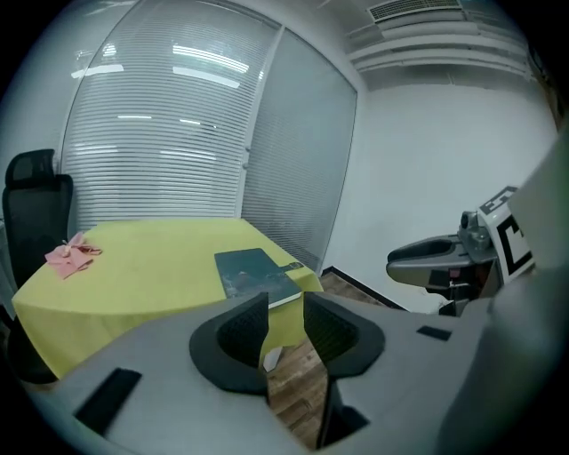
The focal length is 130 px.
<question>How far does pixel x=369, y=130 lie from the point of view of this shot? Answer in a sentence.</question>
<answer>It's about 112.5 centimeters away.</answer>
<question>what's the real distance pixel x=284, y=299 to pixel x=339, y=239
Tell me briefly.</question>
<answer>Looks like 145.9 centimeters.</answer>
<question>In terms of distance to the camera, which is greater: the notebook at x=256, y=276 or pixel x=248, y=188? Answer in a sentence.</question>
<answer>That's pixel x=248, y=188.</answer>
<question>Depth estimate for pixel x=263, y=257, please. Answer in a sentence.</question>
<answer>It's roughly 36.3 centimeters from the lens.</answer>
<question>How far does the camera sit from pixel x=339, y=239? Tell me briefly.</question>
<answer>Estimated at 153.6 centimeters.</answer>
